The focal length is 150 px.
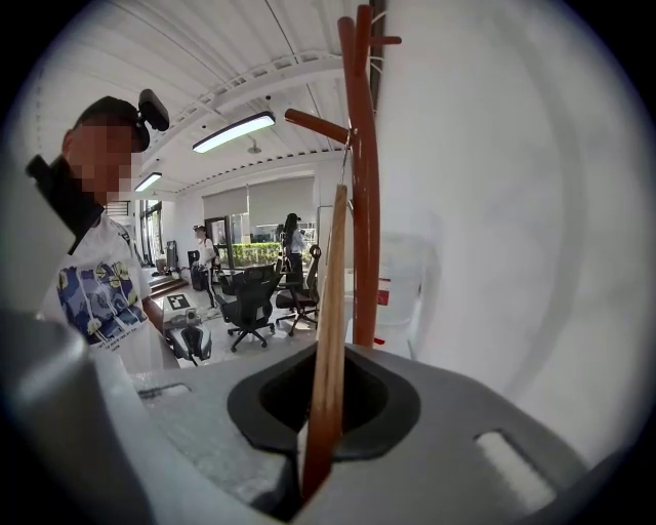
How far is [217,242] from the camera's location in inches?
156.54

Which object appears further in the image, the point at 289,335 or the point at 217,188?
the point at 217,188

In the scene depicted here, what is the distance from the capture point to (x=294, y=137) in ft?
7.463

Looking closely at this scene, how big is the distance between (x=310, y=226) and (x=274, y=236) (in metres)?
0.947

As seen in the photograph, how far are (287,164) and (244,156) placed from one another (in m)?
0.971

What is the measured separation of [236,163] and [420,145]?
404.3 centimetres

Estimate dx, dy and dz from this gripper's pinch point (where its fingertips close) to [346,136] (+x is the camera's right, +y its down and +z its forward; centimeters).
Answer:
(2.9, -20.1, 4.5)

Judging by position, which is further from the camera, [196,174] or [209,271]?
[196,174]

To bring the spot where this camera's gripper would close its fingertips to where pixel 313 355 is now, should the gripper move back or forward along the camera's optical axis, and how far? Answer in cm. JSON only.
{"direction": "back", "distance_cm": 2.1}

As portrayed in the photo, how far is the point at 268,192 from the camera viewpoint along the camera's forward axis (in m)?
3.491

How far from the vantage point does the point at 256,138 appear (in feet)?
6.972

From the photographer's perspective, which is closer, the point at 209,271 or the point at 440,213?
the point at 440,213

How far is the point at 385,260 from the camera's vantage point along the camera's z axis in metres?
0.512

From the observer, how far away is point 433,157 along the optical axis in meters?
0.418

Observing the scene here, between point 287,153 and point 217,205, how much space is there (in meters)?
2.620

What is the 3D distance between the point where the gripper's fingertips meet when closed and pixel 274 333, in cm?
221.1

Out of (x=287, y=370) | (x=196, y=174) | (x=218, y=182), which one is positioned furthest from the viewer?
(x=218, y=182)

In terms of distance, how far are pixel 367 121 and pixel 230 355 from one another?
224.1 centimetres

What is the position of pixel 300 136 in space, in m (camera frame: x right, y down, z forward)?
(-0.487, -2.220, 2.254)

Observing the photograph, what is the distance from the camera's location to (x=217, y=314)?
7.572 ft

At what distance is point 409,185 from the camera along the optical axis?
0.700 meters

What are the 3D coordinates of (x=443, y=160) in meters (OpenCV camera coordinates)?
(0.354, -0.316, 0.359)

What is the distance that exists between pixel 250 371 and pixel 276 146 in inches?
137.77

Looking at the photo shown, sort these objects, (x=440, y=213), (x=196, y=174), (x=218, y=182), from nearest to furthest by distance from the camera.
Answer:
1. (x=440, y=213)
2. (x=196, y=174)
3. (x=218, y=182)

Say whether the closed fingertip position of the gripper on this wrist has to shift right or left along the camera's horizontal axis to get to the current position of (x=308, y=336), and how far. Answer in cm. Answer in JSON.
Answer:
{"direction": "left", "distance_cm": 26.8}

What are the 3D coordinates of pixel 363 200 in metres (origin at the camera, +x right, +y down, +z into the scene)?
(0.040, -0.071, 0.166)

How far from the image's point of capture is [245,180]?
342.7cm
